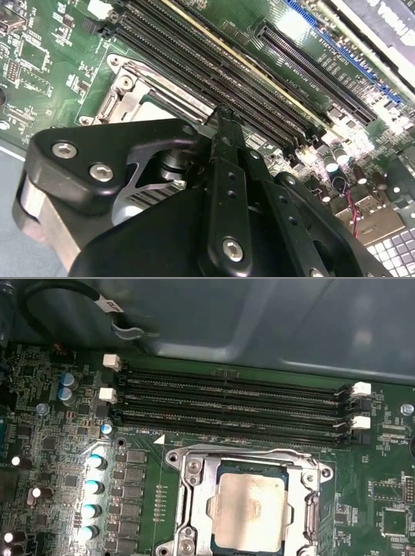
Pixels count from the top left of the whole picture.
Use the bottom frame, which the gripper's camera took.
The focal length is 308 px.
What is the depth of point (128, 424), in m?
0.18
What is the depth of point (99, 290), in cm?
14.3
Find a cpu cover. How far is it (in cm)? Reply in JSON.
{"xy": [200, 478], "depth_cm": 18.1}
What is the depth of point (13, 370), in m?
0.19
